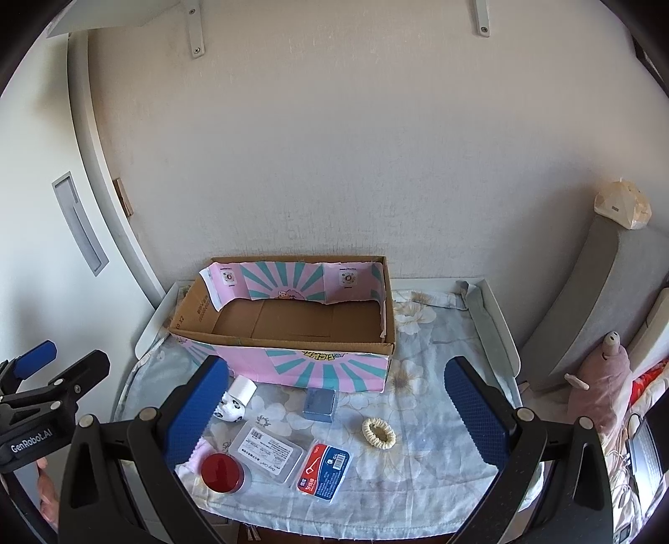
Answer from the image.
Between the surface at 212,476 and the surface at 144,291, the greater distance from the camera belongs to the surface at 144,291.
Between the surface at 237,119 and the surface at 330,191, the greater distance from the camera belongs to the surface at 330,191.
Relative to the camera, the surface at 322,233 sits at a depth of 15.1 inches.
